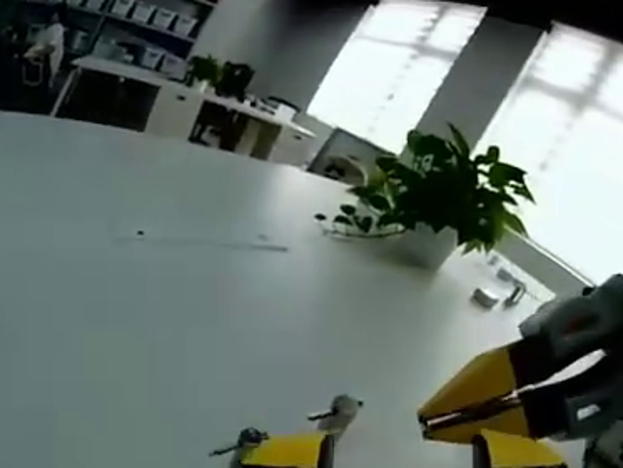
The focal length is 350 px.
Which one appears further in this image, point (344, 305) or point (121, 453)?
point (344, 305)

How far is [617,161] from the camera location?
1705 mm

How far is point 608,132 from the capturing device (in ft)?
5.770

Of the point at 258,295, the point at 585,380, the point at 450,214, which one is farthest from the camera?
the point at 450,214

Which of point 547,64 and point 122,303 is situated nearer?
point 122,303

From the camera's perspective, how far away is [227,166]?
3.161 feet

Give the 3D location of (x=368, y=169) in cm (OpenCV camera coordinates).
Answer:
(34.9, -41.2, 221.0)

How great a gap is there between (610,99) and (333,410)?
2822 millimetres

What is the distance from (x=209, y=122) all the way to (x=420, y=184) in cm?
348.4

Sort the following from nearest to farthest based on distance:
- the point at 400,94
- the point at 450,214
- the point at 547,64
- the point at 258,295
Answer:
the point at 258,295
the point at 450,214
the point at 547,64
the point at 400,94

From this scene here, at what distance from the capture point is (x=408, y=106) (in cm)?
325.5

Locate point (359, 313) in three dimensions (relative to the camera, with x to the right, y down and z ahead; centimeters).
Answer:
(7.0, 11.6, 50.6)

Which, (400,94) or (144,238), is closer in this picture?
(144,238)

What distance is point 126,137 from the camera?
0.823m

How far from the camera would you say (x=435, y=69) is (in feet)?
10.085

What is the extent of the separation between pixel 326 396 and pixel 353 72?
420.7 centimetres

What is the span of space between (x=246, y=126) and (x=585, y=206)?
3230 mm

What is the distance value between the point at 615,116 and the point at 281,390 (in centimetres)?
274.8

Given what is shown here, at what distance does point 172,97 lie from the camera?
2.543 m

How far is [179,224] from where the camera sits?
1.731 feet

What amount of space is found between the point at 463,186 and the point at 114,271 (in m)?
0.754

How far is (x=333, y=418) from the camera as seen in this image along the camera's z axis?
0.741 ft

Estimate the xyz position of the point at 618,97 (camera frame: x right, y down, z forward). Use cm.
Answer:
(209.7, -111.8, 170.2)
